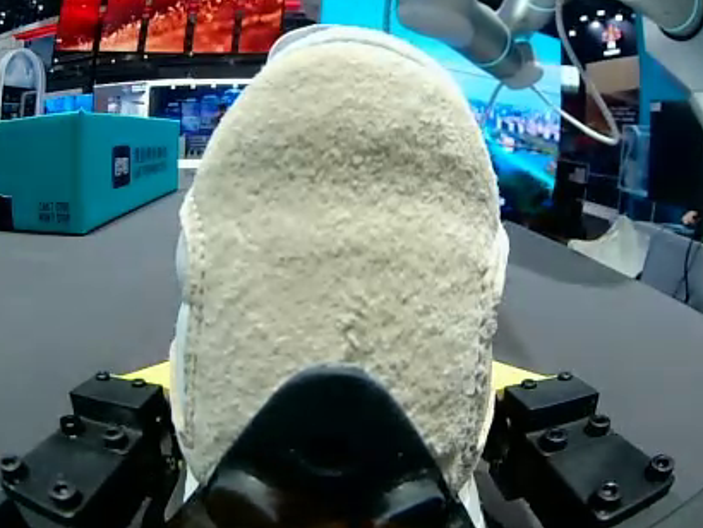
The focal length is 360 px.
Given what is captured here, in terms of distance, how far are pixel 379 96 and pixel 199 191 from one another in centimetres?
3.9

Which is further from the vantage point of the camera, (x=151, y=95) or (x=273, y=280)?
(x=151, y=95)

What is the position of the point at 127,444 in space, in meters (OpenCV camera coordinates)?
(-0.046, 0.039, 0.059)

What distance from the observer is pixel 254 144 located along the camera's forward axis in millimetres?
61

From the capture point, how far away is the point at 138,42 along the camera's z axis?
501.4cm

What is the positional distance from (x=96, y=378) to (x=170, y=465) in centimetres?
3.0

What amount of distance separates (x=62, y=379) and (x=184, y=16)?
7.504 m

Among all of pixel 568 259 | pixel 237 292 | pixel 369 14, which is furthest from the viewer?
pixel 369 14

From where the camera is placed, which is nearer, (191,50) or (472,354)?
(472,354)

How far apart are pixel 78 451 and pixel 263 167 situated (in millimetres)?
70

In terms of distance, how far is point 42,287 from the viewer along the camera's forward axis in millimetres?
205

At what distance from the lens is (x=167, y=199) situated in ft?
1.852

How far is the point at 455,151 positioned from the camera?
0.217 ft

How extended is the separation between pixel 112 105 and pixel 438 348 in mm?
7626

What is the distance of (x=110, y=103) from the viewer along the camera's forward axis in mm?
5341

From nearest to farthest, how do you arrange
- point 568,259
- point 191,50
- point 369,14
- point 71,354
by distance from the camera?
point 71,354 < point 568,259 < point 369,14 < point 191,50

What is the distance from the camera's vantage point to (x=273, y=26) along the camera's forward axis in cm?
575.9

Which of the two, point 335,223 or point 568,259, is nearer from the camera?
point 335,223

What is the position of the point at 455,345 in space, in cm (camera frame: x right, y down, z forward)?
(1.8, 1.5, 6.2)

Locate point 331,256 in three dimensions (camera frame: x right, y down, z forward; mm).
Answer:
(-3, -1, 60)

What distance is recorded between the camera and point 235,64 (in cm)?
581.5

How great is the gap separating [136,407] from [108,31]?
783.9 cm

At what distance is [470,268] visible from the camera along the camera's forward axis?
65 mm
